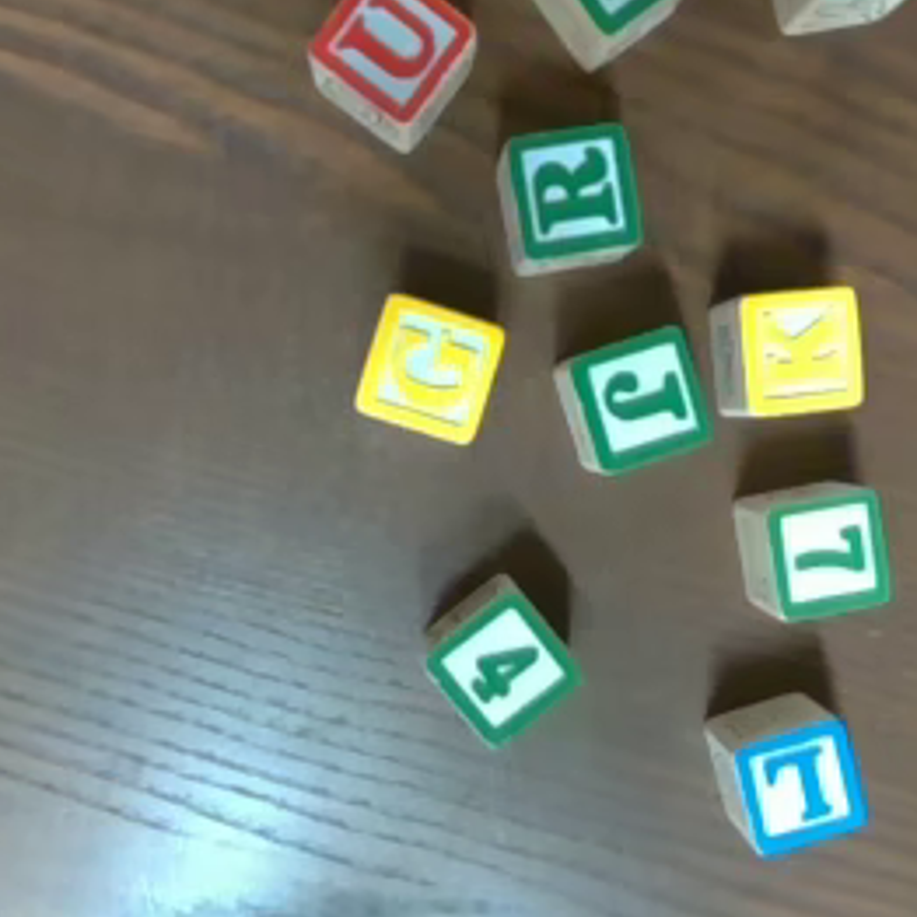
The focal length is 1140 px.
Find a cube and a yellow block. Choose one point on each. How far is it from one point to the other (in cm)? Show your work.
Cube: pixel (397, 43), depth: about 26.9 cm
Yellow block: pixel (435, 348), depth: about 27.6 cm
Gap across the image: about 7.2 cm
Depth gap = 27.6 - 26.9 = 0.7 cm
Distance = sqrt(gap across the image^2 + depth gap^2) = sqrt(7.2^2 + 0.7^2) = 7.2 cm
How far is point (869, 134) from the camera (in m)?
0.312
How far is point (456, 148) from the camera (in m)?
0.302
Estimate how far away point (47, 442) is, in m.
0.298
